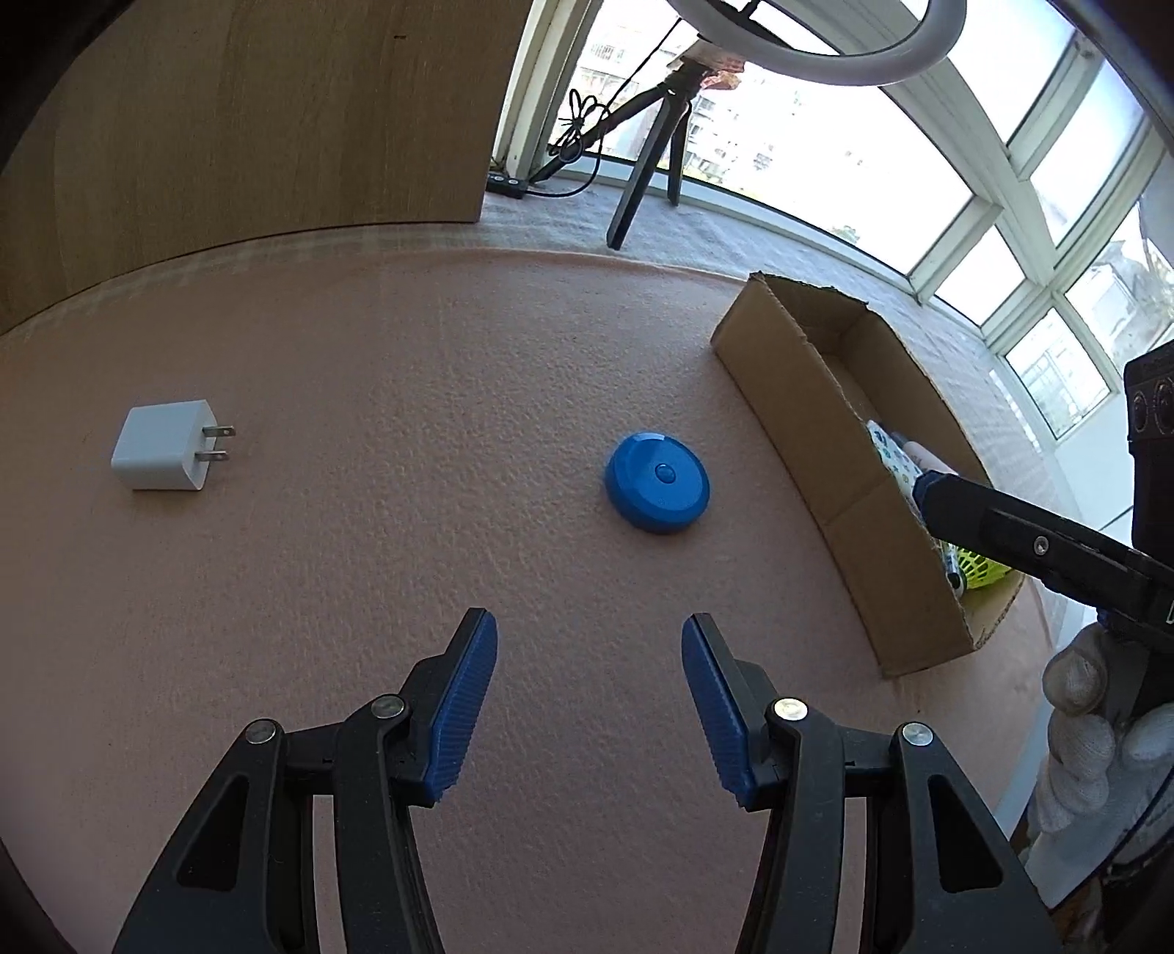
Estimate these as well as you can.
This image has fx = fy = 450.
Set the gripper width for the blue disc @ 658,485: how wide is it?
=> Roughly 48mm
Tell me the distance from the camera to the cardboard box @ 817,365.
=> Roughly 216mm
The tripod @ 666,133 and the blue disc @ 658,485: which is further from the camera?
=> The tripod
